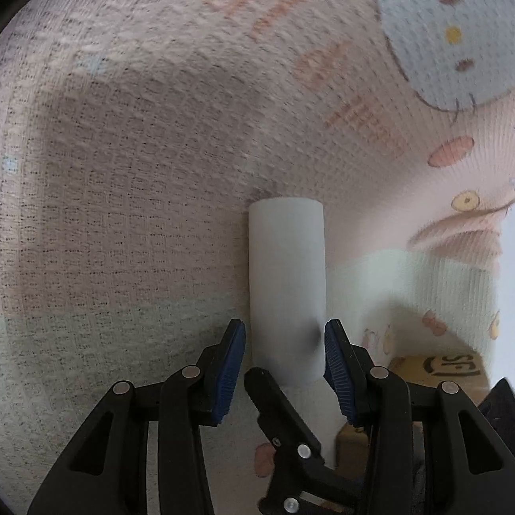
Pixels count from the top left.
Question: To reach the white paper roll, does the brown cardboard box at pixel (464, 369) need to go left or right, judging by the image?
Answer: Left.

Question: In screen terms, is the brown cardboard box at pixel (464, 369) up or down from the white paper roll?
Answer: Down.

Question: Given a 7.8 centimetres finger opening, is the white paper roll narrow enough?
Answer: Yes.

Question: Imagine the robot picked up the white paper roll and placed it at the brown cardboard box at pixel (464, 369). Would it have moved the object closer to the camera or farther from the camera?
Answer: Farther.

